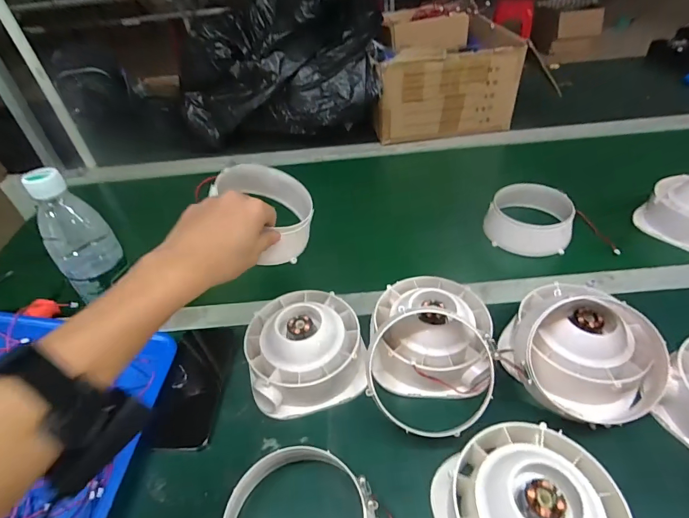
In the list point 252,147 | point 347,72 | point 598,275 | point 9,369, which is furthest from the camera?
point 252,147

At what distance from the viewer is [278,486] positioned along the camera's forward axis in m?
0.359

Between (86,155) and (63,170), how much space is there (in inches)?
2.25

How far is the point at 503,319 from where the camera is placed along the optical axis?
487 mm

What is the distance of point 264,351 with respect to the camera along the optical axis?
0.428 m

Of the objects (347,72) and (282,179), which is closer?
(282,179)

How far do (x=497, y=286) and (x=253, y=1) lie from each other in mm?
793

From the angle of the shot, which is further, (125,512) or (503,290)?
(503,290)

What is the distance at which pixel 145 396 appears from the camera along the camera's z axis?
43.7cm

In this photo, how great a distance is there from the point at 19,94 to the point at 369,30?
0.693m

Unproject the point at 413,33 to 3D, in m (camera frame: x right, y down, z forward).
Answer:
(0.151, -0.490, 0.853)

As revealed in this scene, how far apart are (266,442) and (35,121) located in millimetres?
810

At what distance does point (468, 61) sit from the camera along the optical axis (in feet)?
2.418

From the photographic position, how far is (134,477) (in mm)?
374

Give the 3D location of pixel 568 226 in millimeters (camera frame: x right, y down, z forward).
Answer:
(330, -47, 578)

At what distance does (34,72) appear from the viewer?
73.4 centimetres

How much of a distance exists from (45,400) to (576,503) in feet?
1.188

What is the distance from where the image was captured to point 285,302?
481mm

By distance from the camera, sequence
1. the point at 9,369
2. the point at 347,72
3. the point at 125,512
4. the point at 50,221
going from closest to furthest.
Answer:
the point at 9,369, the point at 125,512, the point at 50,221, the point at 347,72

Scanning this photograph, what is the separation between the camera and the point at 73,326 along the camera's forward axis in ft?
0.816

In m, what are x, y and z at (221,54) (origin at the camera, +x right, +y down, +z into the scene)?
(-0.242, -0.402, 0.773)

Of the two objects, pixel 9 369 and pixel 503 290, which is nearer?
pixel 9 369

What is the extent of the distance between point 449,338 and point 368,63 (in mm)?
570
